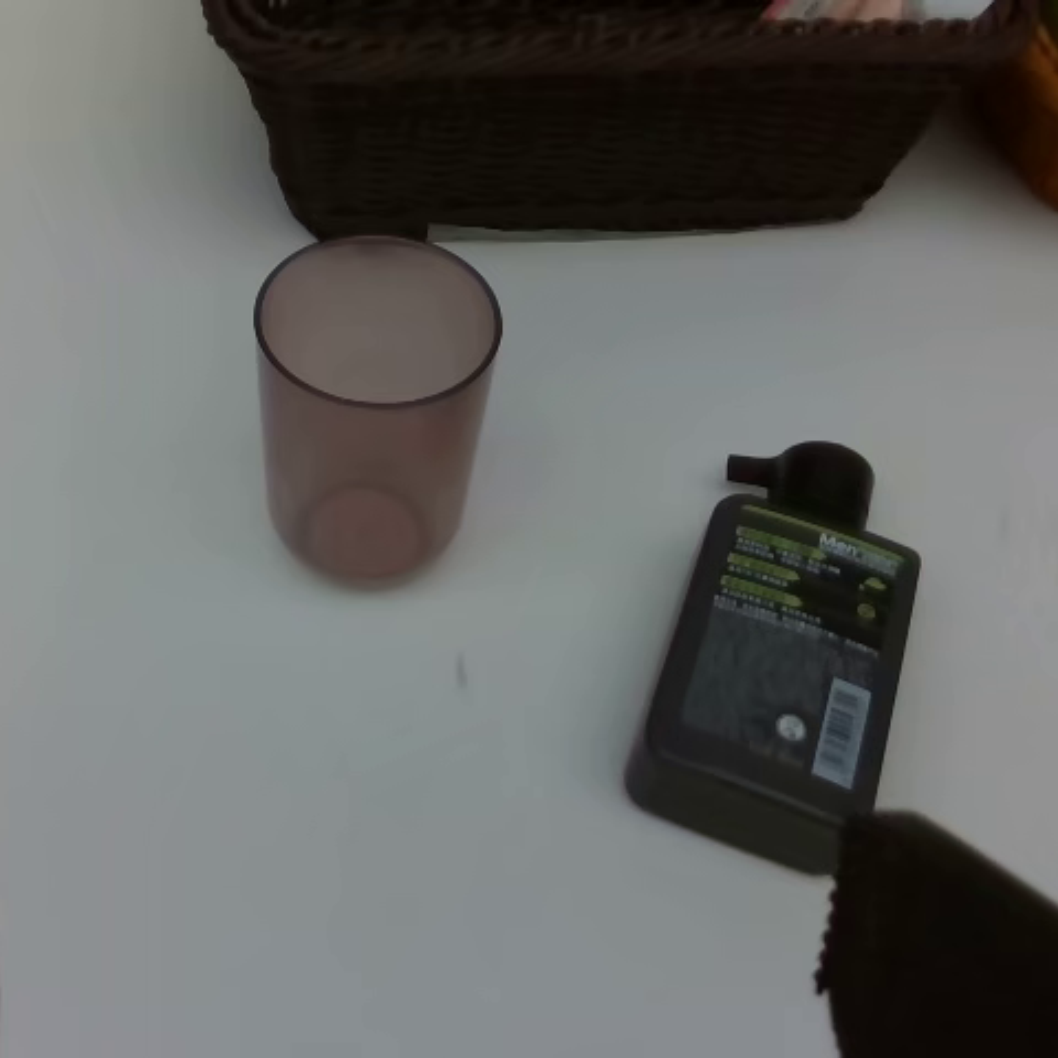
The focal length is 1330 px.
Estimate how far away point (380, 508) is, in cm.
39.2
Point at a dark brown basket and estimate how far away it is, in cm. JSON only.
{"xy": [583, 133], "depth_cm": 48.2}
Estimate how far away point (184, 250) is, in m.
0.522
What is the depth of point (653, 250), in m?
0.535
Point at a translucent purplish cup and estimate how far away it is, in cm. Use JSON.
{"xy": [378, 408], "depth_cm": 35.3}
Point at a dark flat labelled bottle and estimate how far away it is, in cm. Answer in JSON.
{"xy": [781, 655], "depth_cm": 38.9}
